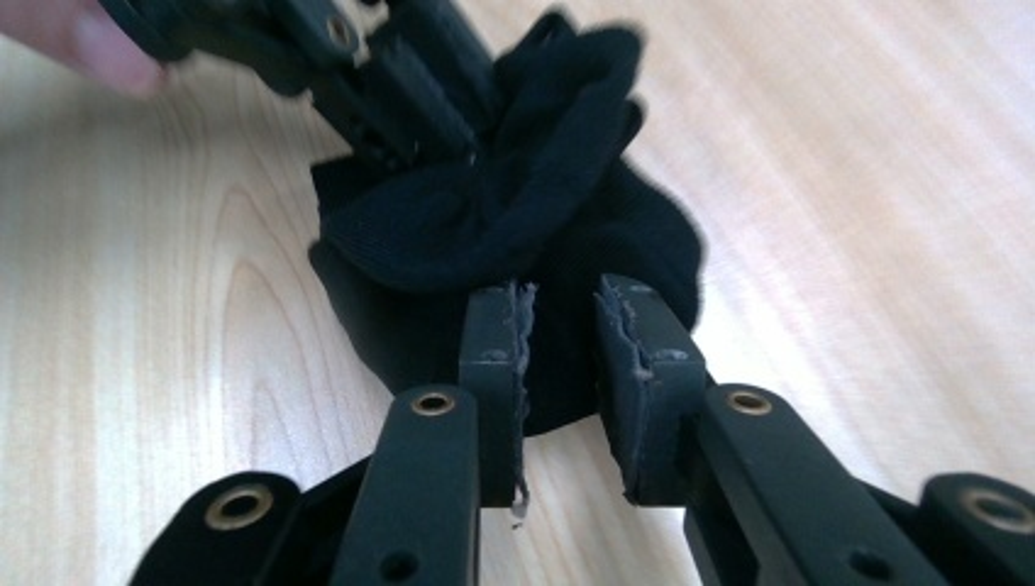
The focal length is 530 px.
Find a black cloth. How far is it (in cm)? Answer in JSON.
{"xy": [545, 216], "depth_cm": 8.2}
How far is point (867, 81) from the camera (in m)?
0.151
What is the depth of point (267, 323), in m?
0.145
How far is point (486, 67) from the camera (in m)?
0.112
